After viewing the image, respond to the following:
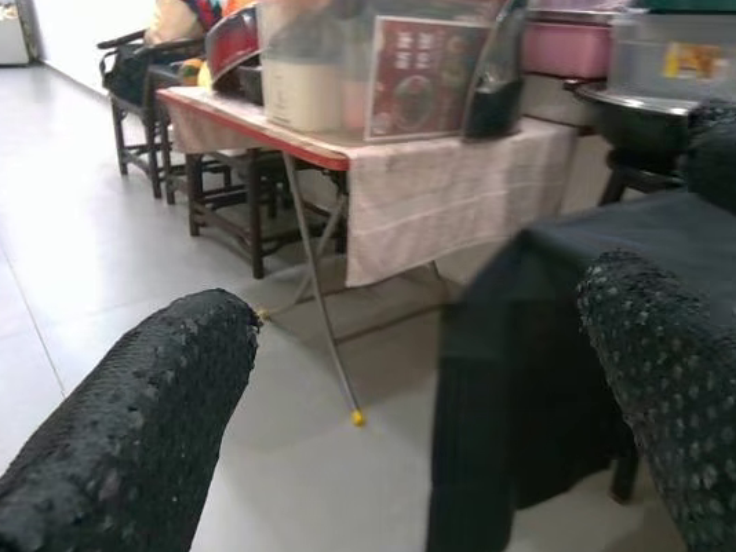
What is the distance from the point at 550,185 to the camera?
1109mm

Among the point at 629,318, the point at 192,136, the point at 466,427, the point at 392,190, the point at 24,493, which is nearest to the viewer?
the point at 24,493

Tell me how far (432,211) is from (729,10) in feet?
1.76

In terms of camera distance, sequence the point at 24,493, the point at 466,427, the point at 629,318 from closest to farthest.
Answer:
the point at 24,493 → the point at 629,318 → the point at 466,427

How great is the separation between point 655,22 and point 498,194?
377 mm

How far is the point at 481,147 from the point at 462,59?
151 mm

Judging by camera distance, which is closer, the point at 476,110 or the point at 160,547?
the point at 160,547

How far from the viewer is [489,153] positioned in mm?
986

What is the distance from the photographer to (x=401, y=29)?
0.82 meters

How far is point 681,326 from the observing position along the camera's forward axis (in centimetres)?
7.5

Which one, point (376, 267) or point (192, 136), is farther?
point (192, 136)

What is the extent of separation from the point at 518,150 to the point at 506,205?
0.343 feet

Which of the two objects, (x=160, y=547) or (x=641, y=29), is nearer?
(x=160, y=547)

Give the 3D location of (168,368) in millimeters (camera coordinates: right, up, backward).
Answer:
(-25, -12, -72)

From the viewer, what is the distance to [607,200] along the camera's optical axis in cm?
102.5

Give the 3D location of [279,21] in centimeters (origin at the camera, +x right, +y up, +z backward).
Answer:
(-14.0, 40.2, -87.9)

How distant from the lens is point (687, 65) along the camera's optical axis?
887 millimetres

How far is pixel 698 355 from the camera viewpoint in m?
0.07

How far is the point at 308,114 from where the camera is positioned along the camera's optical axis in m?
0.90

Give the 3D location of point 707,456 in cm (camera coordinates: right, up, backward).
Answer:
(4.1, -2.2, -6.7)

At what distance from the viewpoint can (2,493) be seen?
0.06 metres

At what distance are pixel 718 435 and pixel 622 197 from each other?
1.04 meters
